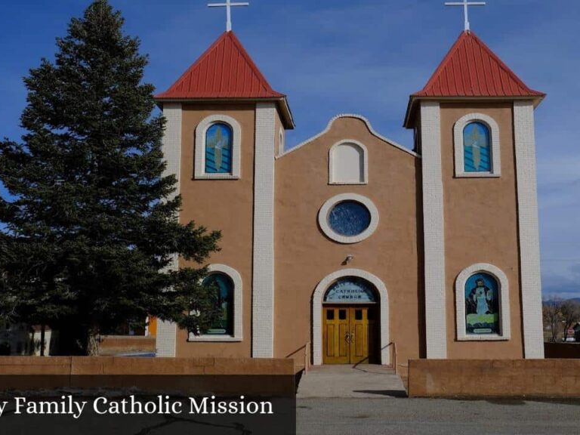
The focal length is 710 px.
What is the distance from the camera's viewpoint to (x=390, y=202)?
21.5 metres

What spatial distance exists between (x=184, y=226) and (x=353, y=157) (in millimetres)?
5943

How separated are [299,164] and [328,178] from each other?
1.03m

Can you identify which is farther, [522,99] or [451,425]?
[522,99]

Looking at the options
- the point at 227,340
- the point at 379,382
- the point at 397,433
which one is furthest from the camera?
the point at 227,340

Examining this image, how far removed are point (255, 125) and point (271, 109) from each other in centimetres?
72

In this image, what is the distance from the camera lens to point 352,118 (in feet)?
72.2

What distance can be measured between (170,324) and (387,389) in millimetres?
7316

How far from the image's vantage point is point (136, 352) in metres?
42.6

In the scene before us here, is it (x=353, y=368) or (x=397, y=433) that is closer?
(x=397, y=433)

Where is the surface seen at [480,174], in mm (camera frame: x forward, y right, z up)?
(21259, 5753, 1288)

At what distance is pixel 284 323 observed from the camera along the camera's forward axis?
68.8 ft

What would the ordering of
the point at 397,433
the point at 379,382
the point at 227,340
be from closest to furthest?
the point at 397,433
the point at 379,382
the point at 227,340

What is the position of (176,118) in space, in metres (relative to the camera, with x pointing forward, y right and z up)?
(22.17, -3.51, 3.05)

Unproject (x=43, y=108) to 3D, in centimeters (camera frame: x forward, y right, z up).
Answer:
(1877, -639, 283)

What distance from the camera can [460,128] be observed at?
71.0ft

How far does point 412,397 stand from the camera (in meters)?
15.1

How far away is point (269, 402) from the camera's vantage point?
14.5 metres

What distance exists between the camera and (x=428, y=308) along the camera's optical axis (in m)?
20.5

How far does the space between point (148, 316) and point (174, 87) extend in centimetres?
763

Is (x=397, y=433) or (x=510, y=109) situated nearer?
(x=397, y=433)

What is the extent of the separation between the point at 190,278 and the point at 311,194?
16.4 ft

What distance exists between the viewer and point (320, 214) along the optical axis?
21.4m
